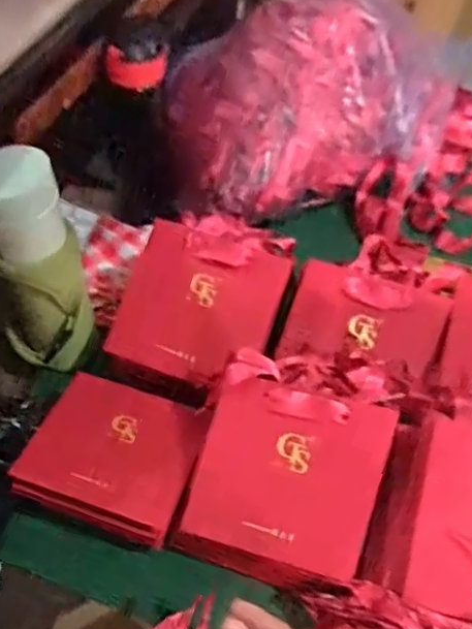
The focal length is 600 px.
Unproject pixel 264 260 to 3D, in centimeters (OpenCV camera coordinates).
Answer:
(2.2, -4.0, 60.9)

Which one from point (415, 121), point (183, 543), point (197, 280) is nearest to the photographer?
point (183, 543)

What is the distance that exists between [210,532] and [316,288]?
26.8cm

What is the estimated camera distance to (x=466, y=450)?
456 mm

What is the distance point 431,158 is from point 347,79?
5.92 inches

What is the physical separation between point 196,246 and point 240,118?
0.190 m

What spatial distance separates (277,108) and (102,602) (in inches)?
21.58

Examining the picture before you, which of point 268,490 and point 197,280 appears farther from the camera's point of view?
point 197,280

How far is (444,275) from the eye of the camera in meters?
0.625

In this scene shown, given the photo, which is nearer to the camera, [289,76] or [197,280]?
[197,280]

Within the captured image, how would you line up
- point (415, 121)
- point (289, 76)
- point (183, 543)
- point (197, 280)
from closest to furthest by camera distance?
point (183, 543) → point (197, 280) → point (289, 76) → point (415, 121)

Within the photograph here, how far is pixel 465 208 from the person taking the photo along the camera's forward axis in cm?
85.3

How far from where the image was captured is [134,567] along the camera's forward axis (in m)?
0.487

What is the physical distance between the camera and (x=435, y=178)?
2.831 ft

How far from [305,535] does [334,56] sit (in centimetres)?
55.4

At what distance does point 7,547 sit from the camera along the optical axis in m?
0.487

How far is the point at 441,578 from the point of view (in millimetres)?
426

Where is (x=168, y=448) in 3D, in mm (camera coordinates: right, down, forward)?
(-60, 122, 520)

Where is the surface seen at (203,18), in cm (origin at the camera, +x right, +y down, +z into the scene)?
(-5.5, -37.3, 94.1)

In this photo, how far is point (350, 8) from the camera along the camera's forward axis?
817 millimetres

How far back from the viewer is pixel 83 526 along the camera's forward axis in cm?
49.9

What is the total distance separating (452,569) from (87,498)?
0.981 feet

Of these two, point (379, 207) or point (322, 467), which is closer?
point (322, 467)
